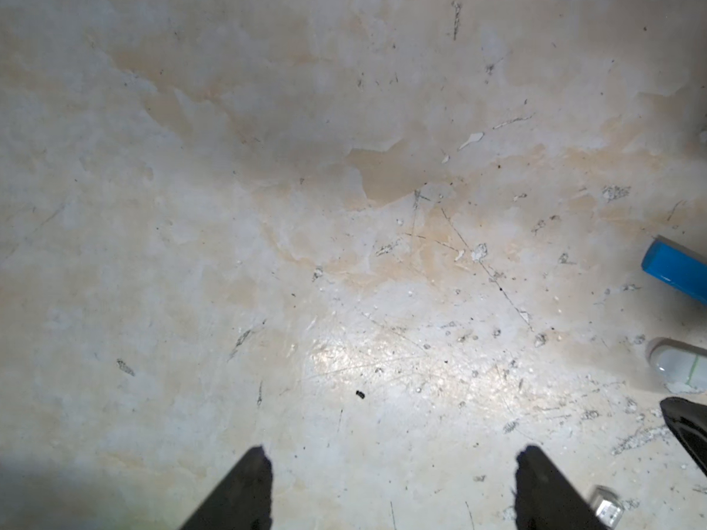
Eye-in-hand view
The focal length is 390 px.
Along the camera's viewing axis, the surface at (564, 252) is 19.7cm out.
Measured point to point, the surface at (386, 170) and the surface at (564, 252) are 10.3cm apart.
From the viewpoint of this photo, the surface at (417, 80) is 19.0cm away.
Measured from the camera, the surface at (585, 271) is 19.7cm away.
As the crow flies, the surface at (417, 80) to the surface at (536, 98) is 6.1cm.
